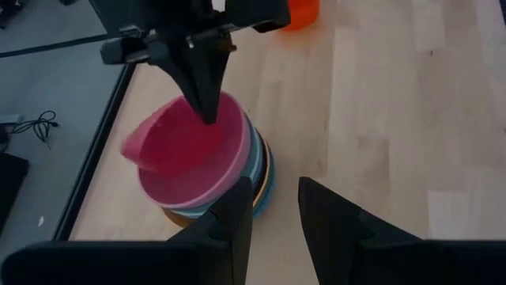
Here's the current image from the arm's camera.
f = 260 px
1. right of the claw: the deeper pink bowl near 186,150?
(A) No
(B) Yes
(A)
